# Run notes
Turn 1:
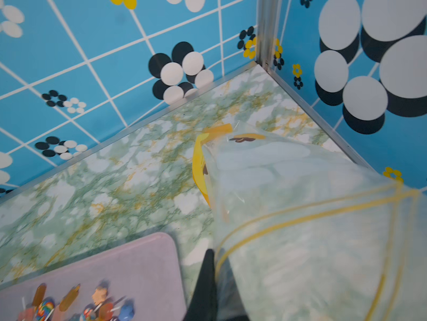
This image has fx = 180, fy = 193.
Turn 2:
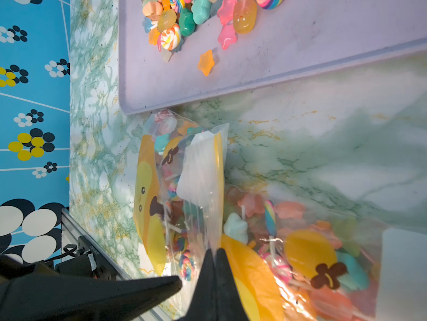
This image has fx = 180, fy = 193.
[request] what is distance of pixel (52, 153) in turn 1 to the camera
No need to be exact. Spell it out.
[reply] Forty-four centimetres
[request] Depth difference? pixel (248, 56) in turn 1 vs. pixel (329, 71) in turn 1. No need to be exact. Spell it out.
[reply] Fourteen centimetres
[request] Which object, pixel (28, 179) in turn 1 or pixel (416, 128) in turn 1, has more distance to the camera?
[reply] Pixel (28, 179) in turn 1
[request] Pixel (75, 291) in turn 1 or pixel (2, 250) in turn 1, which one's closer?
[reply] Pixel (75, 291) in turn 1
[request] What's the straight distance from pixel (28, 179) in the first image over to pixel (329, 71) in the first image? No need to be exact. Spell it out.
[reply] Seventy-five centimetres
